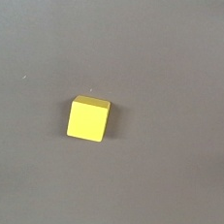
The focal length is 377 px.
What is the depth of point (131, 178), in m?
0.59
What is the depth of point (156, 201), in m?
0.60
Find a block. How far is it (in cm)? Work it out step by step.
Pixel: (87, 119)
Endpoints: (69, 115), (106, 122)
Size in pixels = sqrt((106 - 69)^2 + (122 - 115)^2) = 38 px
Real size: about 5.2 cm
Distance from the camera = focal length * real size / size in pixels = 377 * 5.2 / 38 = 51.6 cm
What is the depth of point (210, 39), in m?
0.54
